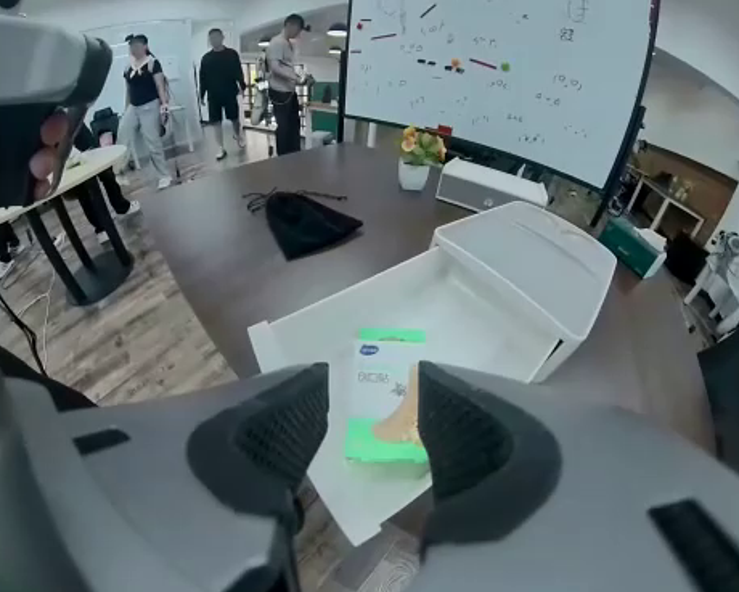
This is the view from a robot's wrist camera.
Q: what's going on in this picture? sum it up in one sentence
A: a gripper is reaching toward a green and white box in an open white drawer on a dark table, with a whiteboard and a few people in the room behind.
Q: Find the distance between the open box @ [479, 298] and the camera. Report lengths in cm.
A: 26.7
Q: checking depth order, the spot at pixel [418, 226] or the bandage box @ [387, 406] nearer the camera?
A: bandage box @ [387, 406]
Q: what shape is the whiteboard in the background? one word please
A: rectangular
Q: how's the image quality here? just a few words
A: bright but a bit soft, with wide-angle distortion
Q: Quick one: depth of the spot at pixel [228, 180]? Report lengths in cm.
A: 52.9
